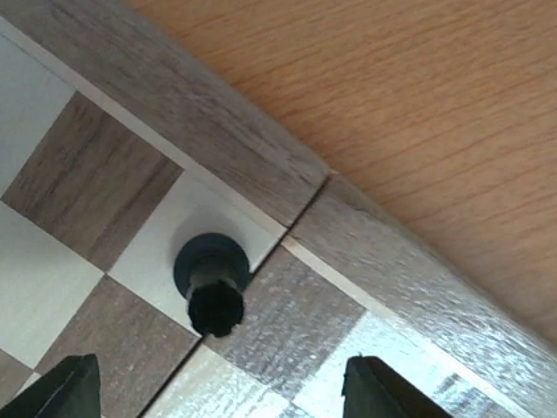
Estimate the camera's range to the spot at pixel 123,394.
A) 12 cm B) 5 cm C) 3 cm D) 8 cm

A)

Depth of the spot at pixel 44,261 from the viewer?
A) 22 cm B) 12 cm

B)

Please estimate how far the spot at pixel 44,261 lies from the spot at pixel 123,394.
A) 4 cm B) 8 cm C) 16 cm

A)

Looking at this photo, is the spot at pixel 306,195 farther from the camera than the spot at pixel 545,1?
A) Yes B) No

B)

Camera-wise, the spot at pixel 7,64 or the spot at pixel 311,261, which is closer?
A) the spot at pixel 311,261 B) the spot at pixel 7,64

B)

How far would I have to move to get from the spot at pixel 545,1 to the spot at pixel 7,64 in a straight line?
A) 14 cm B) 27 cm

A)

